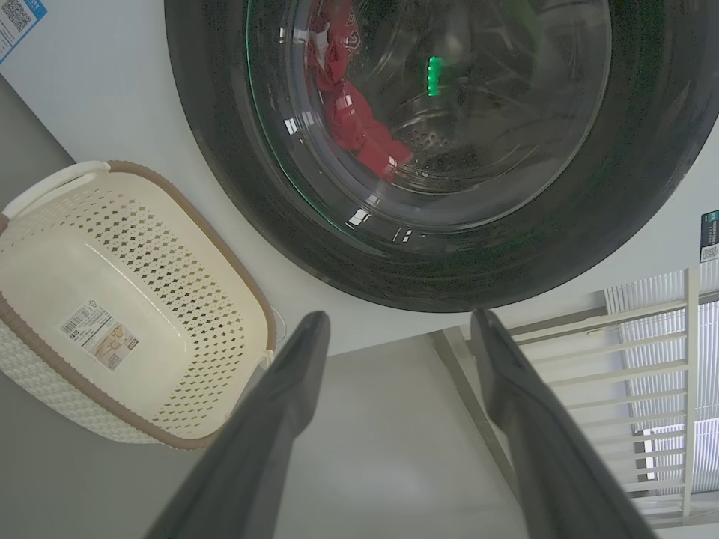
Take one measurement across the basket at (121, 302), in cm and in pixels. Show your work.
Real size: about 25.7 cm
Edges: (47, 403), (192, 207)
Size in pixels = sqrt((192 - 47)^2 + (403 - 207)^2) = 244 px
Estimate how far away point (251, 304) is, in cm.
52.8
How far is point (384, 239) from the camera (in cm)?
42.9
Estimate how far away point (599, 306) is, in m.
1.68
